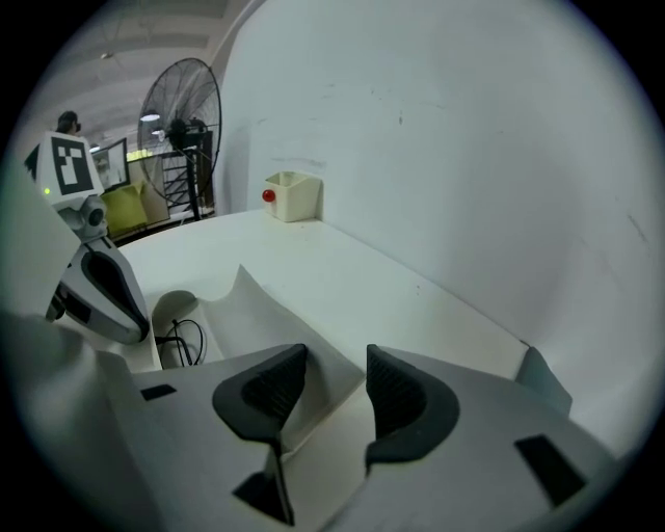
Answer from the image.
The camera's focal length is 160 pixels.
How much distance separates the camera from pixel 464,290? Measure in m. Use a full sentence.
From the viewpoint of this photo, pixel 464,290 is 0.237 m away.

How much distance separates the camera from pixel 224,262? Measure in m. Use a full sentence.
From the viewpoint of this photo, pixel 224,262 is 0.215 m away.

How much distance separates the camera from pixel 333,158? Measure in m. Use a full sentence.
From the viewpoint of this photo, pixel 333,158 is 0.331 m away.

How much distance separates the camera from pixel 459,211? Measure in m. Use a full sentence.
From the viewpoint of this photo, pixel 459,211 is 0.209 m away.

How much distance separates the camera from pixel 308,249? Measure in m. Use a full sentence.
From the viewpoint of this photo, pixel 308,249 is 0.284 m away.

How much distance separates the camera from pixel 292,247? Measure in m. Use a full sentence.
From the viewpoint of this photo, pixel 292,247 is 0.281 m away.

